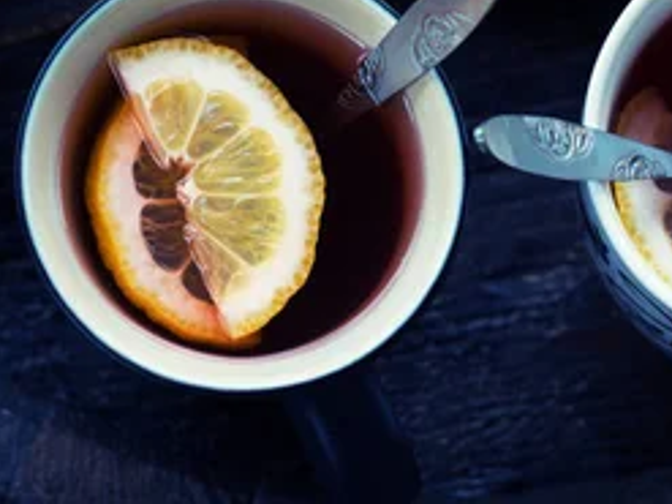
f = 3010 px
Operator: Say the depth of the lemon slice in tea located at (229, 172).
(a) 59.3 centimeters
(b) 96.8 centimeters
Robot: (a)
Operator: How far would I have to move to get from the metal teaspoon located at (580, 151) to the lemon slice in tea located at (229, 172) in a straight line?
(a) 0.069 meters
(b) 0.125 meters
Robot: (a)
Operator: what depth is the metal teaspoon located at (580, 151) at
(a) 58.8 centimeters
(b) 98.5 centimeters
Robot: (a)
